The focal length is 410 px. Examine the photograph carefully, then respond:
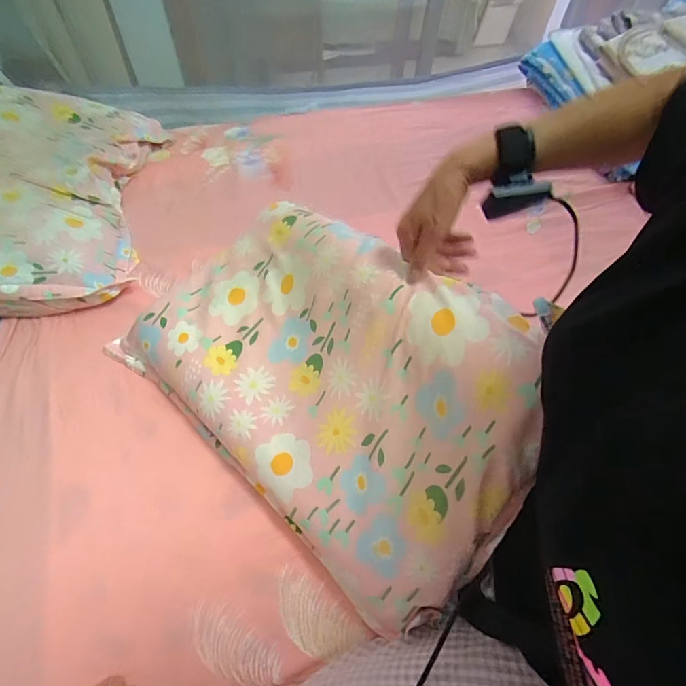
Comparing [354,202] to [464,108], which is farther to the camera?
[464,108]

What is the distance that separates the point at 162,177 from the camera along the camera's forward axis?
0.975 metres

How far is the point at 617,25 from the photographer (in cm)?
115.2

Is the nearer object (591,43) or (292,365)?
(292,365)

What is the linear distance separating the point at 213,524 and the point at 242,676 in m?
0.170

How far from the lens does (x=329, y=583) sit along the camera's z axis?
0.533 metres

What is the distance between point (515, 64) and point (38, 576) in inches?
66.00

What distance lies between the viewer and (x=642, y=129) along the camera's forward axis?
0.403 m

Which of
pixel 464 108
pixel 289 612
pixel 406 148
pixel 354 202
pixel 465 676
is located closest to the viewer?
pixel 465 676

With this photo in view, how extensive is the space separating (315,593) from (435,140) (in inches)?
41.97

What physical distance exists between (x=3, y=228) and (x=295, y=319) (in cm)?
52.9

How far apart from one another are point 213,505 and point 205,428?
11.2 centimetres

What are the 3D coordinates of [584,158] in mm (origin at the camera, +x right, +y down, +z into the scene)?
(250, -191, 429)

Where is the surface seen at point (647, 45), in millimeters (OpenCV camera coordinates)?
(766, -749, 1041)

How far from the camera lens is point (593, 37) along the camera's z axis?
3.792 ft

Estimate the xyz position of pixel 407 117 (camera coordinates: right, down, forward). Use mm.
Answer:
(184, -647, 1191)

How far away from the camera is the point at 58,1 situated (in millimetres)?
1079

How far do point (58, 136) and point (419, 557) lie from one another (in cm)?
106.4

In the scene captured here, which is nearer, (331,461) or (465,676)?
(465,676)

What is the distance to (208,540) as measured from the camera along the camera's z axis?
53.8cm

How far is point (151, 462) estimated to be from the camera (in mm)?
591

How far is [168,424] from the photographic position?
0.637 meters

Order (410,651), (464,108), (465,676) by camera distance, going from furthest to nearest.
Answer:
(464,108) → (410,651) → (465,676)
